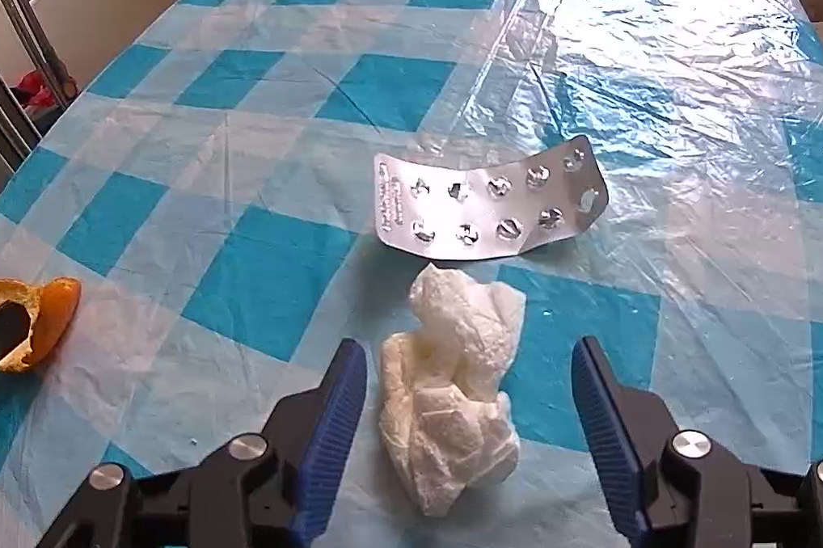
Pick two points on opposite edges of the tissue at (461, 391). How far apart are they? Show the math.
True span ≈ 3.3 cm
Opposite edges: (382, 388), (506, 393)
Span in the image = sqrt((506 - 382)^2 + (393 - 388)^2) = 124 px
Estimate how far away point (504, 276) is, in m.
0.165
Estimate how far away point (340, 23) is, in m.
0.285
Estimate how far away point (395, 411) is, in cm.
12.3
